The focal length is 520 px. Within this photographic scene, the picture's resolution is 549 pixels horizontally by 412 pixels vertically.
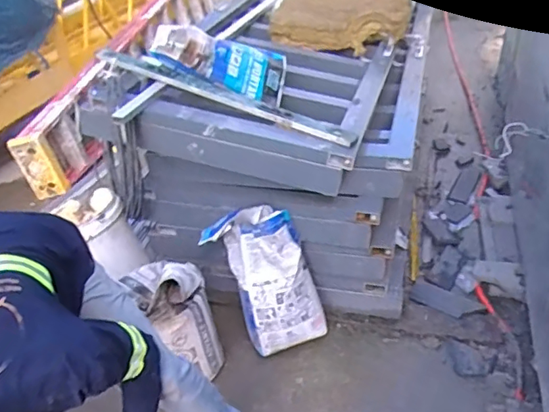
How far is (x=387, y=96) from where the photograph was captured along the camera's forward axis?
2.006 m

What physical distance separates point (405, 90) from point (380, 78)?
10.0 centimetres

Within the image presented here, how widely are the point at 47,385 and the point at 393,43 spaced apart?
5.888 feet

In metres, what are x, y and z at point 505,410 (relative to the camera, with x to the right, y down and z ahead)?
(0.652, 0.577, 1.479)

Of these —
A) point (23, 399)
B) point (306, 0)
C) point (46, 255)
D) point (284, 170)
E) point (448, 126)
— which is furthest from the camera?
point (448, 126)

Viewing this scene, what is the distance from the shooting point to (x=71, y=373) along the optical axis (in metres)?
0.824

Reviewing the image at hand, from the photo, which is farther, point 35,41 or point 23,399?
point 35,41

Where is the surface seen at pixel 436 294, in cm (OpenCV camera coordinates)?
(58.1, 31.7, 187.2)

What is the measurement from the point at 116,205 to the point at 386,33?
1239 millimetres

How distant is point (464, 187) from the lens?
7.850 feet

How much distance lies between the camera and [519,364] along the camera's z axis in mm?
1621

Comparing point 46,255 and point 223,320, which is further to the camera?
point 223,320

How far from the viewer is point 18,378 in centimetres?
78.1

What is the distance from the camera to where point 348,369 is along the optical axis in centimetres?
168.6

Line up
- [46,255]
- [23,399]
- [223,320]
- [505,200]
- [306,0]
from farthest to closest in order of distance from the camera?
1. [306,0]
2. [505,200]
3. [223,320]
4. [46,255]
5. [23,399]

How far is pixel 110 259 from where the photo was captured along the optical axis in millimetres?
1727

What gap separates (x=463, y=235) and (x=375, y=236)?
590 mm

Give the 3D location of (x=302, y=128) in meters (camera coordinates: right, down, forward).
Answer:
(0.085, -0.233, 1.573)

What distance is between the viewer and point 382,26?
2068 mm

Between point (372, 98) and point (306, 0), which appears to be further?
point (306, 0)

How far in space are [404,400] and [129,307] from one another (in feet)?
2.969

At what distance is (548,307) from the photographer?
61.34 inches

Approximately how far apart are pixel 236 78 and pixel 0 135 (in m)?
1.488
